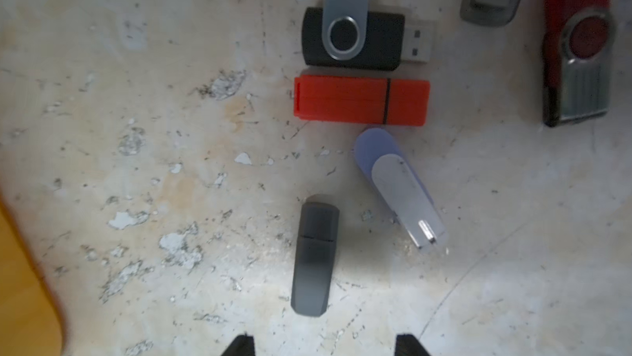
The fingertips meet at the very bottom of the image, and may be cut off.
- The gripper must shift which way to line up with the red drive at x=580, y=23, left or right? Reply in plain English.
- That's right.
